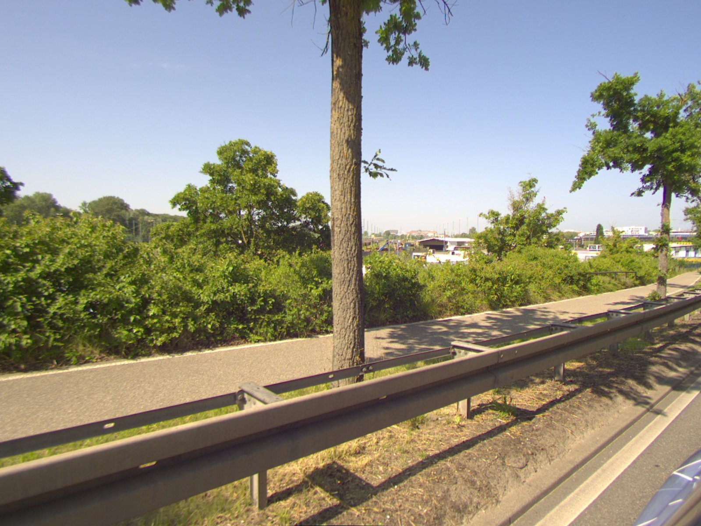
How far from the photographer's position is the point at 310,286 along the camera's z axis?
7642 mm

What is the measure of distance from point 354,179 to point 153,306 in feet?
10.9

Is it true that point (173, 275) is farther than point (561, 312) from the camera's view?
No

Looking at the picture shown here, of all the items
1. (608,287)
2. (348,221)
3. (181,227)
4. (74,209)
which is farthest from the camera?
(608,287)

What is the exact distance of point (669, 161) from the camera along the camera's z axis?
37.1ft

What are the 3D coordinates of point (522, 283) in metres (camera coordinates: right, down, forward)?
(5.05, 0.58, 12.98)

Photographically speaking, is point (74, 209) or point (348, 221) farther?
point (74, 209)

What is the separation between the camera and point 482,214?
21267 mm

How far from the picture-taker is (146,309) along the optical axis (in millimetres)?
5553

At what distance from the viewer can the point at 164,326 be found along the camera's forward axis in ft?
17.9

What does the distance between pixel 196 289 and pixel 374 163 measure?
146 inches

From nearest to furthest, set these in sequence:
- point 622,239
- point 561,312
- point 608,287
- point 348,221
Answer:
point 348,221 < point 561,312 < point 608,287 < point 622,239

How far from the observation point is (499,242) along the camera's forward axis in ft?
68.6

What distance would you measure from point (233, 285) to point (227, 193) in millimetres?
9116

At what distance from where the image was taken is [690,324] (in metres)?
9.35

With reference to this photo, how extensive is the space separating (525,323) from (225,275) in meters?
6.23

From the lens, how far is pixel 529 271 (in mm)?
14261

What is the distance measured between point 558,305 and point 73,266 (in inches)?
474

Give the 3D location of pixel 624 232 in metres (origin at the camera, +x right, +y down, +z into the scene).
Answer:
(23.41, -2.52, 37.91)

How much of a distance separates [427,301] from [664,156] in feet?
26.3

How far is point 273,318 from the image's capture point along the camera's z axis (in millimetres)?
6599

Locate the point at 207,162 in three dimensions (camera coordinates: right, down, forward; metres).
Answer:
(-4.27, -2.86, 12.77)

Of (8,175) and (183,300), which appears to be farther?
(8,175)
